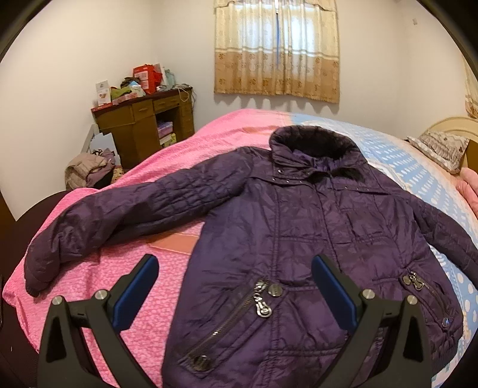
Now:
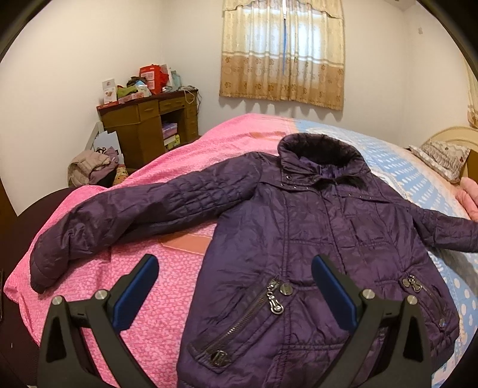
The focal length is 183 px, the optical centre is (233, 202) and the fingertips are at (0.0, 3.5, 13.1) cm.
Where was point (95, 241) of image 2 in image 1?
[84, 244]
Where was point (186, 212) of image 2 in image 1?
[172, 211]
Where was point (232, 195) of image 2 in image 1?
[220, 192]
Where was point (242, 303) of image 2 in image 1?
[227, 305]
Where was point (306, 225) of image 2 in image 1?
[298, 221]
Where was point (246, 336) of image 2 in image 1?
[230, 340]
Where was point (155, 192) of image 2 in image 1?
[142, 191]
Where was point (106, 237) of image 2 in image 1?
[94, 239]
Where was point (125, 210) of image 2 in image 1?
[111, 211]
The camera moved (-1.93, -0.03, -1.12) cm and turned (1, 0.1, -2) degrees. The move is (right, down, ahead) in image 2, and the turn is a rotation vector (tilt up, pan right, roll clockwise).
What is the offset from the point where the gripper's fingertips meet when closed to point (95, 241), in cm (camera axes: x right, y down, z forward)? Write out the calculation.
Same point in image 1: (84, 244)
Lens distortion: too large to triangulate
Depth ≈ 20.5 cm
Right of the camera ≈ -20.0 cm
Down from the camera ≈ 5.6 cm
From the fingertips = (right, down, depth) - fingertips = (-20.0, 5.6, 20.5) - (0.0, 3.5, 13.1) = (-20.0, 2.1, 7.4) cm
If I closed now, would that point be between the fingertips? no
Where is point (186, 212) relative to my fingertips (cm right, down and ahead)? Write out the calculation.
Same point in image 1: (172, 211)
Lens distortion: small
With the camera's turn undone = (172, 211) rotated by (-1, -0.1, 2) degrees = (171, 212)
Parallax in x = 171 - 186 = -15 px
Pixels from centre = 171 - 233 = -62 px
Depth = (focal length · move right - pixels from centre · move ahead) / parallax = (183 · (-1.93) - (-62) · (-1.12)) / (-15) = (-353.19 - 69.44) / (-15) = -422.63 / (-15) = 28.2 cm
Right of the camera ≈ -7.4 cm
Down from the camera ≈ 1.6 cm
From the fingertips = (right, down, depth) - fingertips = (-7.4, 1.6, 28.2) - (0.0, 3.5, 13.1) = (-7.4, -1.9, 15.1) cm
If I closed now, would that point be between the fingertips? no
